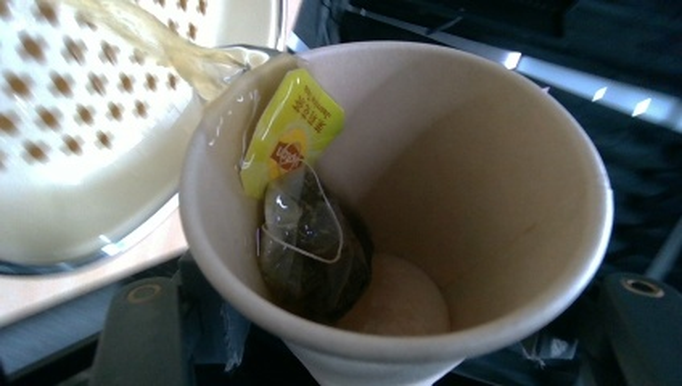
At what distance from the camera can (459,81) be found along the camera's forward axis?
9.1 centimetres

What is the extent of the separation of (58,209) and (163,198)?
1.34 inches

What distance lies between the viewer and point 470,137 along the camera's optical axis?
9.7cm

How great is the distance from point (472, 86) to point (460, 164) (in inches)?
0.99

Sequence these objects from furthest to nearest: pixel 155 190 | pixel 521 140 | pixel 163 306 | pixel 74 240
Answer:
pixel 155 190 > pixel 74 240 > pixel 521 140 > pixel 163 306

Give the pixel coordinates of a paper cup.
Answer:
(449, 200)

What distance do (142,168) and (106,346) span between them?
0.10 m

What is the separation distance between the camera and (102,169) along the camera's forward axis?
0.420ft

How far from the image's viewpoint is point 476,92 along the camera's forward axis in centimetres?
9.0

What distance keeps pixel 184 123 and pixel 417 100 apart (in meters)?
0.10

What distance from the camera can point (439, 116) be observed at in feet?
0.33

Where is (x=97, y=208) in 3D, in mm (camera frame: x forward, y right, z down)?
(119, -83, 5)

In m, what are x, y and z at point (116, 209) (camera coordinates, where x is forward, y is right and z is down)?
(0.123, -0.079, 0.006)

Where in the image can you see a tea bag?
(314, 242)

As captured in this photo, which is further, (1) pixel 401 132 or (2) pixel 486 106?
(1) pixel 401 132

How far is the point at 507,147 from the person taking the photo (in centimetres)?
8.9

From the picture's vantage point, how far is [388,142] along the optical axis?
4.73 inches

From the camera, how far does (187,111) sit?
0.15m

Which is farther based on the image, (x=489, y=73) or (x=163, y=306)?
(x=489, y=73)
